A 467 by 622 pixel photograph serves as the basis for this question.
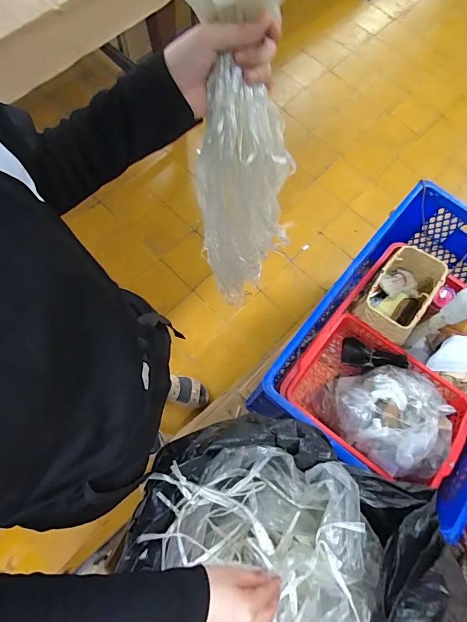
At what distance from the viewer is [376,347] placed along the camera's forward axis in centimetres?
103.8

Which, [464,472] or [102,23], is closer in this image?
[464,472]

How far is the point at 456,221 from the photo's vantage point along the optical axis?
1.06m

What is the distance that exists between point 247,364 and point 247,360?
18 mm

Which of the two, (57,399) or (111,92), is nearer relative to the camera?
(57,399)

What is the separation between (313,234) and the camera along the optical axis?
5.491 ft

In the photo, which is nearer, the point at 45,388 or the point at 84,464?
the point at 45,388

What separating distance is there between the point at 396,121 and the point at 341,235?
0.69 m

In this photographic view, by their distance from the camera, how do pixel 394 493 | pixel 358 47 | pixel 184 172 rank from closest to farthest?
pixel 394 493 < pixel 184 172 < pixel 358 47

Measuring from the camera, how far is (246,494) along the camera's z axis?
24.80 inches

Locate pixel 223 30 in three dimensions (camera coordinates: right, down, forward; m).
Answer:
(-0.008, -0.249, 0.327)

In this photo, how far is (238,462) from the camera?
2.214ft

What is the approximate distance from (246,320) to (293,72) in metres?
1.28

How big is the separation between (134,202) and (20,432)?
1.56 metres

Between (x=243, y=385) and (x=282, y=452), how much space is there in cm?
64.4

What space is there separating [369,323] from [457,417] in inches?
12.05

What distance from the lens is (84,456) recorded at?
393 mm

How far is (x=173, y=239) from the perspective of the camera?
166.5cm

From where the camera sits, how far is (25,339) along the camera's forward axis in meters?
0.26

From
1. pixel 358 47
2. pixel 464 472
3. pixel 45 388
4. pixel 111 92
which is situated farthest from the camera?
pixel 358 47

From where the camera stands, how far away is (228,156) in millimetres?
400

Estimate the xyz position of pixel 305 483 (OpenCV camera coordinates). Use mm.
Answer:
(124, 294, 659)

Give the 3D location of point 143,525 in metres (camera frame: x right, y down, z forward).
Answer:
(-0.133, 0.320, 0.582)
